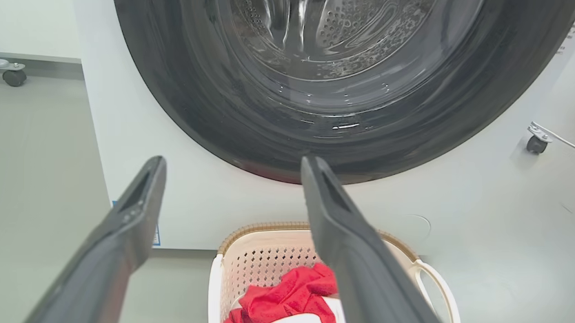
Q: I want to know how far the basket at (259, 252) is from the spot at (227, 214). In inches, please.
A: Approx. 3.2 inches
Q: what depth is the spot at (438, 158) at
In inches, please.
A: Approx. 20.0 inches
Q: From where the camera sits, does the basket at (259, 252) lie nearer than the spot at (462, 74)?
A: No
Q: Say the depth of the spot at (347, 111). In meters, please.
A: Approx. 0.459 meters
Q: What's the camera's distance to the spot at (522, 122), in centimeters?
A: Approx. 50.2 centimeters
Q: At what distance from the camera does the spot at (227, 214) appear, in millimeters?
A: Approx. 552 millimeters
